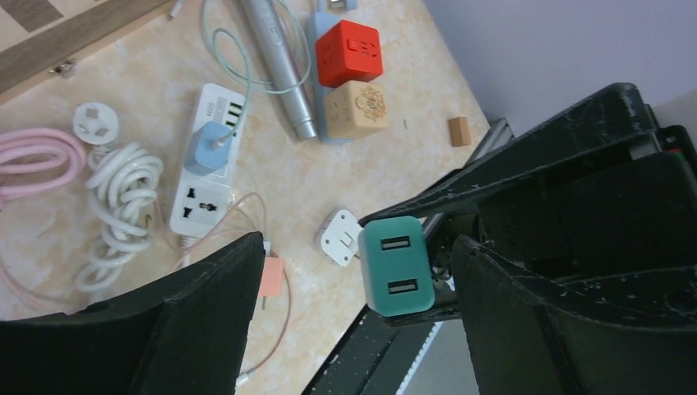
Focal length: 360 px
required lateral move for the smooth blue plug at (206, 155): left
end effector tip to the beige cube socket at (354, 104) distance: 29 cm
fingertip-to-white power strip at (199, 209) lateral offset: left by 15 cm
